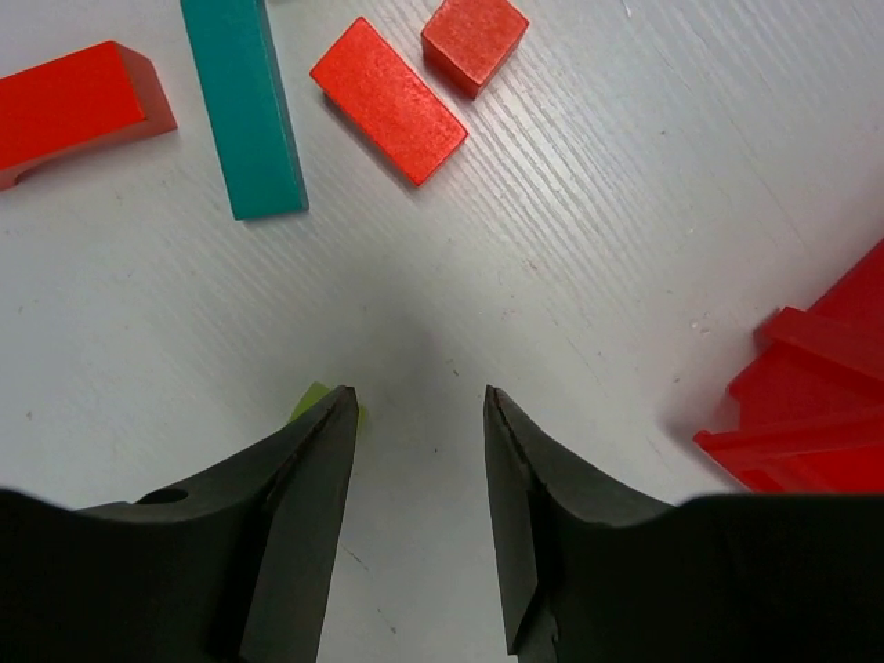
I'd like to know the width of the red block at (x=366, y=79).
2.4 centimeters
distance the red block at (x=366, y=79) and the teal bar at (x=228, y=31)
5.2 centimeters
Can u tell how long the red block at (x=366, y=79) is
5.0 centimeters
